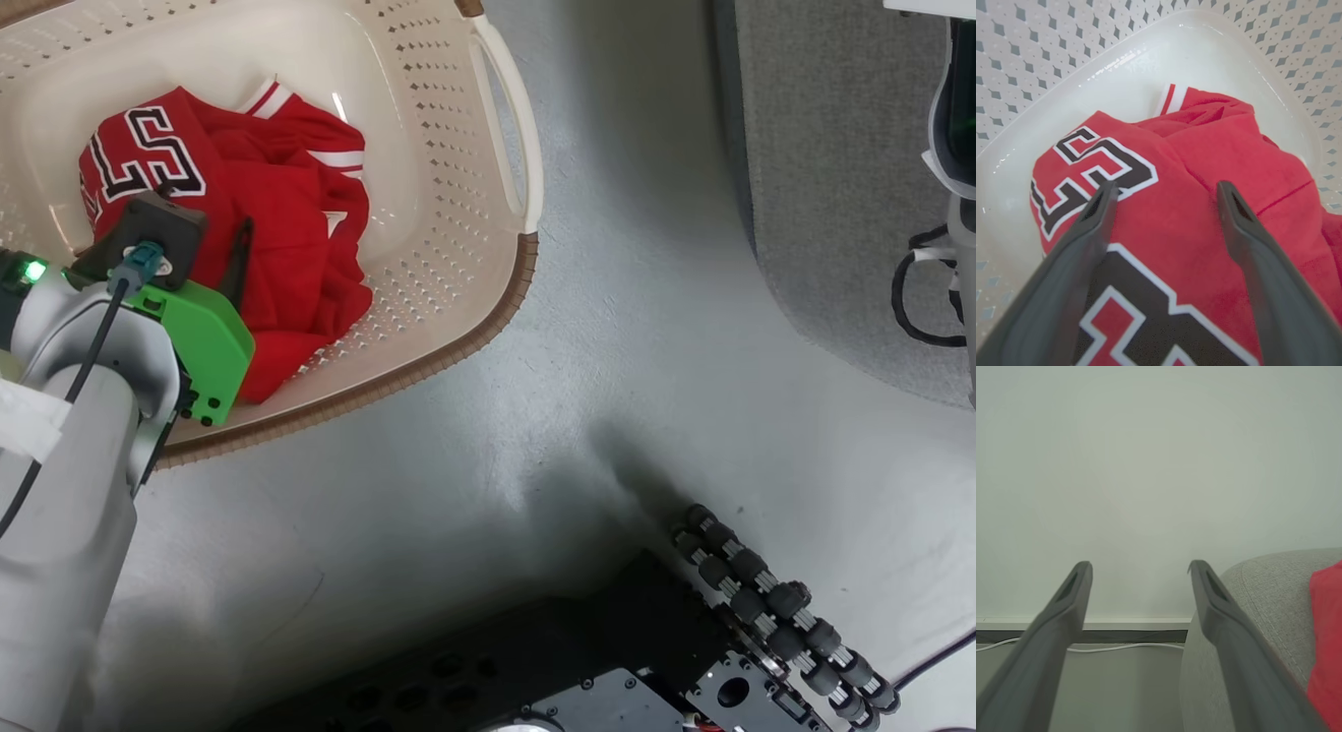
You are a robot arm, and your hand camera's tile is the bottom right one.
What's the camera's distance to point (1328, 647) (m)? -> 0.133
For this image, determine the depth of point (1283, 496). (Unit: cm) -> 39.1
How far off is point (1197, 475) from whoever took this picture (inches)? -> 14.3
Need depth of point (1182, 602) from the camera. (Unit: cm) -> 48.2
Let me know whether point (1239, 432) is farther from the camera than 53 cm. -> No.
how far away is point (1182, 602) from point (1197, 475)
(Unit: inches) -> 9.3
